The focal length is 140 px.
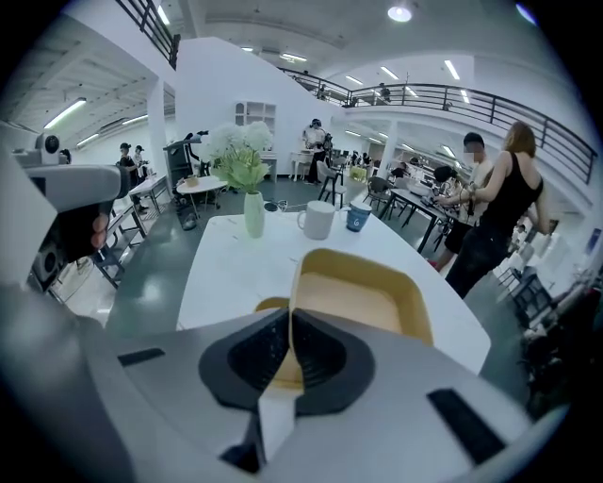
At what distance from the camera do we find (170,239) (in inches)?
55.75

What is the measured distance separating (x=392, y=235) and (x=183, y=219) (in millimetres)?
2168

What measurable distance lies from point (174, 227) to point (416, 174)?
5297 mm

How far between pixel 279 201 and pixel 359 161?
4182mm

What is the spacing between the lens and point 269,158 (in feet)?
10.031

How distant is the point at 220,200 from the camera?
231.7 centimetres

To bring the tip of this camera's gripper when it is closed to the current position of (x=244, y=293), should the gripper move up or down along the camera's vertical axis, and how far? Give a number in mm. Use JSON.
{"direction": "down", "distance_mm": 50}

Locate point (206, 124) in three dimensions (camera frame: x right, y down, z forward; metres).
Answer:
(-1.791, -2.413, 2.164)

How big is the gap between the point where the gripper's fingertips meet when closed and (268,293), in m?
0.171

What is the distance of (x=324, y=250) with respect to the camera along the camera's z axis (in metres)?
0.149

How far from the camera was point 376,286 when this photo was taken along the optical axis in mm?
154

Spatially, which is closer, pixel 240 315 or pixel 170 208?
pixel 240 315

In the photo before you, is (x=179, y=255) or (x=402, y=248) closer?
(x=402, y=248)

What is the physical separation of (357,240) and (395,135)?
488.0 centimetres

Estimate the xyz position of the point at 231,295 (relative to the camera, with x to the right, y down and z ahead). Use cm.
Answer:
(-11.9, 10.6, 25.0)

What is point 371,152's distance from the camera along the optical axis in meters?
4.395

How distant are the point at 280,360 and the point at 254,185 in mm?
329

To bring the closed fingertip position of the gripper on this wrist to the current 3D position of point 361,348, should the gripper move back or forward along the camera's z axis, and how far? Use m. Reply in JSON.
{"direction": "back", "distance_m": 0.053}

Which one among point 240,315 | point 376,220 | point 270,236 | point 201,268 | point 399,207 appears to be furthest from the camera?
point 399,207

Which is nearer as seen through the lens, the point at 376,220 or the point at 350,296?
the point at 350,296

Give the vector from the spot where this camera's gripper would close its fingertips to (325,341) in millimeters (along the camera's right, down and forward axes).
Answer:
(25, 4, -37)

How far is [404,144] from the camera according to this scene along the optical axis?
3.205m

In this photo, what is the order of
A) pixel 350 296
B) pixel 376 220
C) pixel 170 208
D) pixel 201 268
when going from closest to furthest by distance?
pixel 350 296, pixel 201 268, pixel 376 220, pixel 170 208

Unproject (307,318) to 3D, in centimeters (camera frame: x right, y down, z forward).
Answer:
(1.0, 5.2, 8.8)

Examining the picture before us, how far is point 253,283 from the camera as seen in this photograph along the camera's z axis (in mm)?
280

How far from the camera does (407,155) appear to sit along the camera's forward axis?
323.8cm

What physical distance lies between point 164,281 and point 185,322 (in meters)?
1.270
